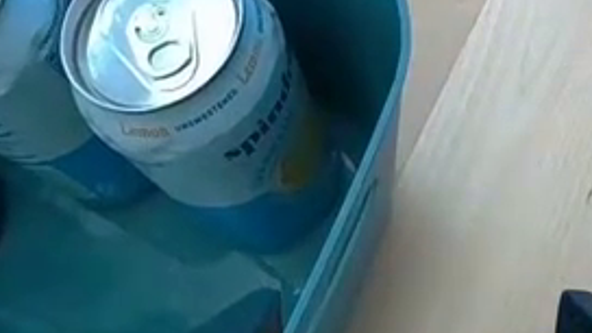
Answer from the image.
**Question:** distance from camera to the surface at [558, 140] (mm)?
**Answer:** 289

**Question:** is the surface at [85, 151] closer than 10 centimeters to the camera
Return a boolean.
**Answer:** false

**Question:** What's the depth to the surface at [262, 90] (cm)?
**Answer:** 20.4

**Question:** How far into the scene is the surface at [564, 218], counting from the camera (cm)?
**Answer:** 27.7

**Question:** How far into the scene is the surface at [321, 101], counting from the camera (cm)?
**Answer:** 30.6

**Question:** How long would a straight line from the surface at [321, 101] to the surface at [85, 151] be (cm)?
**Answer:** 9.9

